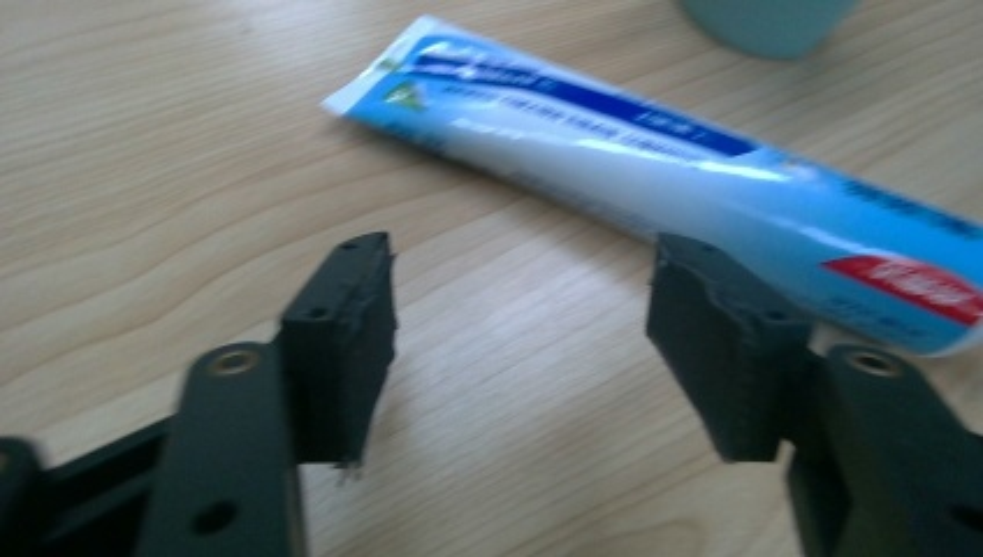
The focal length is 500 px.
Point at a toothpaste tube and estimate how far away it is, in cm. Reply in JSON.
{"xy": [872, 258], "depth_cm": 12.4}
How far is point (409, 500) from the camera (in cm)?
12.1
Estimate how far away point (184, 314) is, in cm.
13.4
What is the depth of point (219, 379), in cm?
6.9
